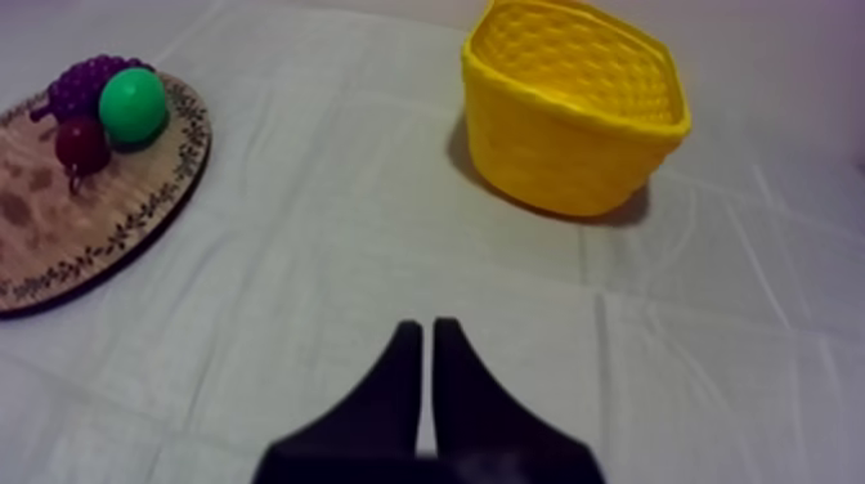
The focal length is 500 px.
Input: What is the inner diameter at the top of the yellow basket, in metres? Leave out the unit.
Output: 0.206
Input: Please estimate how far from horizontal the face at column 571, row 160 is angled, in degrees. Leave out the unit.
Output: 84
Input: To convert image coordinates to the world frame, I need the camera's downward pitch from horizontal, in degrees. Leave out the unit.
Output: 48
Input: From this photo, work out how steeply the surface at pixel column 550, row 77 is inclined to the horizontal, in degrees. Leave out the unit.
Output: 66
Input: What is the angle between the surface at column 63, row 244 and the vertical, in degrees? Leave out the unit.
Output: 82
